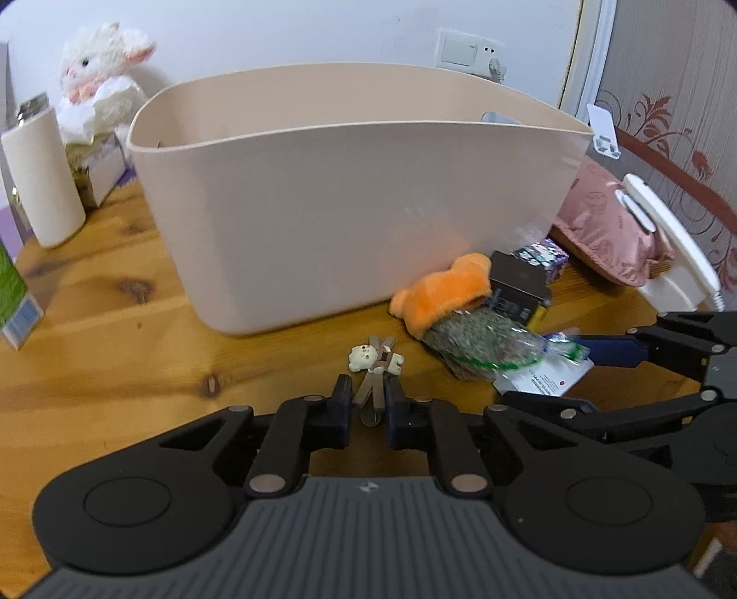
[request] distance from camera to the big beige bin at column 350, row 203, in millimetres?
[reply] 141 mm
[request] Please tell me whether the keys at column 374, row 392 or the tissue box at column 99, row 164 is farther from the camera.
[reply] The tissue box
[request] I need the actual distance from point column 136, row 406 to the small bear charm at column 364, row 358, not the on-screen one. [millimetres]
[reply] 130 mm
